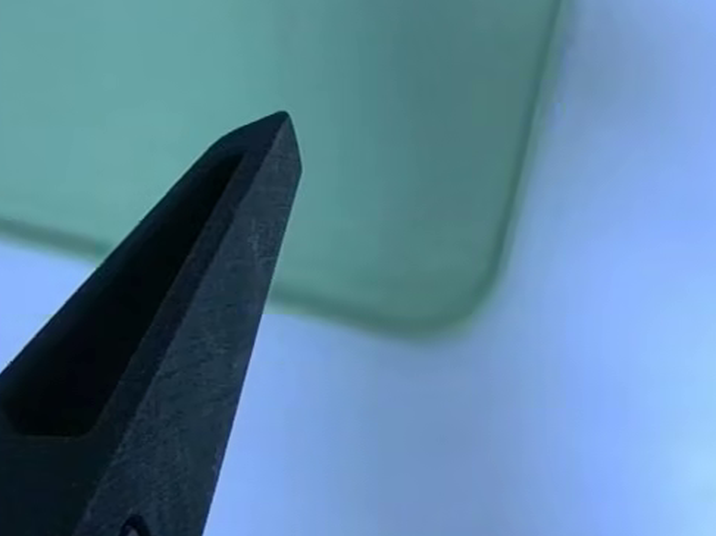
The distance between the lens and the point at column 93, row 137 is 38.8 cm.
In camera coordinates, the point at column 59, row 411 has a depth of 8.6 cm.
Out of the point at column 44, row 169 and the point at column 43, row 463, closest to the camera is the point at column 43, row 463.
The point at column 193, row 63 has a depth from the camera of 37.7 cm.
From the look of it, the point at column 390, row 366 is 35.6 cm from the camera.
The estimated depth of the point at column 3, row 310 from the camera is 40.0 cm.
The distance separating the point at column 193, row 63 and the point at column 390, row 366 is roughly 13.6 cm.
